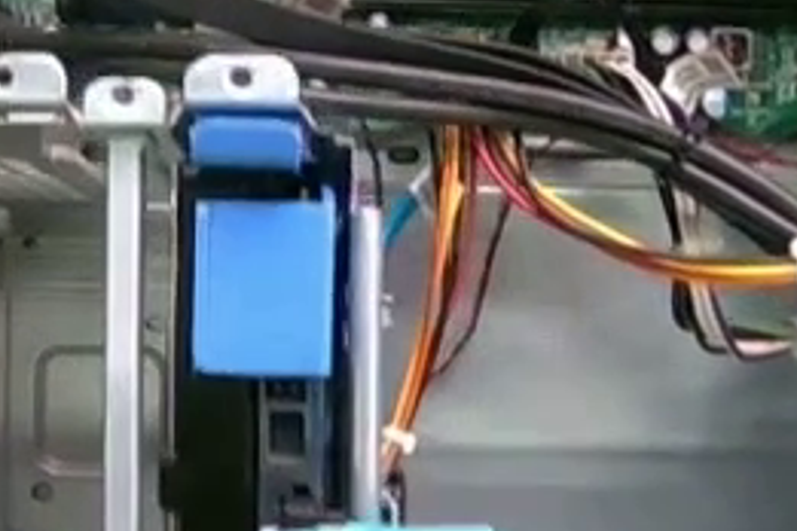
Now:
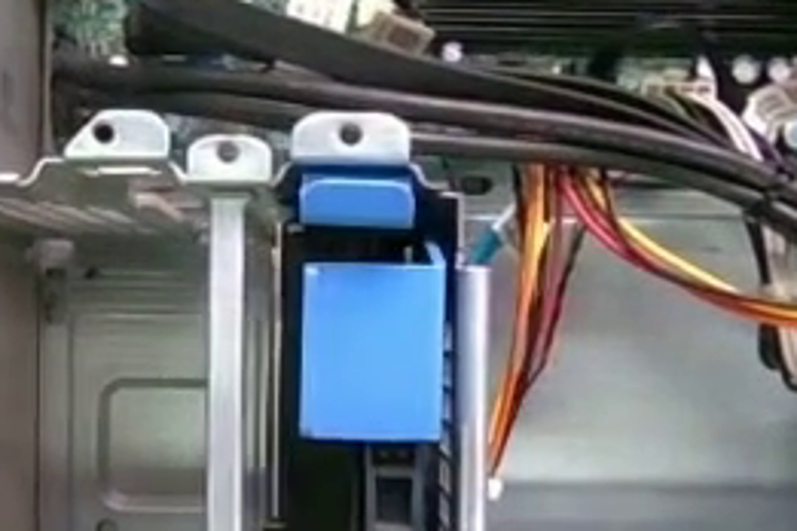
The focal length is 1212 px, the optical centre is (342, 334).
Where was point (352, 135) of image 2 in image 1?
[243, 78]
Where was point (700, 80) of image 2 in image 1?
[619, 50]
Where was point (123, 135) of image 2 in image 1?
[22, 78]
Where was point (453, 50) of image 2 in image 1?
[378, 20]
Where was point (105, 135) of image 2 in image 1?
[4, 78]
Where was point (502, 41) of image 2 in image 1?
[427, 12]
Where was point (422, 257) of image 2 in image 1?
[315, 197]
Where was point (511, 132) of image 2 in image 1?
[424, 94]
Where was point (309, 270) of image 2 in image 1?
[200, 208]
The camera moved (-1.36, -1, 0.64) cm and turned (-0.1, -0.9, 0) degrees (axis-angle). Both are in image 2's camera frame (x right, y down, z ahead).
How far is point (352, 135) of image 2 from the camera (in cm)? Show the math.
Match in image 1: (243, 78)
Lens distortion: small
Without the rotation = (243, 78) rotated by (0.1, 0.9, 0) degrees = (262, 76)
Disparity in x = 262 - 352 = -90 px
Pixels from centre = 262 - 342 = -80 px
Depth = (focal length * move right - pixels from centre * move ahead) / disparity = (1212 * (-1.36) - (-80) * 0.64) / (-90) = (-1648.32 - (-51.2)) / (-90) = -1597.12 / (-90) = 17.7 cm
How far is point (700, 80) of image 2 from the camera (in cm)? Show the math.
Match in image 1: (619, 50)
Lens distortion: small
Without the rotation = (619, 50) rotated by (0.1, 0.9, 0) degrees = (639, 47)
Disparity in x = 639 - 700 = -61 px
Pixels from centre = 639 - 342 = 297 px
Depth = (focal length * move right - pixels from centre * move ahead) / disparity = (1212 * (-1.36) - 297 * 0.64) / (-61) = (-1648.32 - 190.08) / (-61) = -1838.4 / (-61) = 30.1 cm
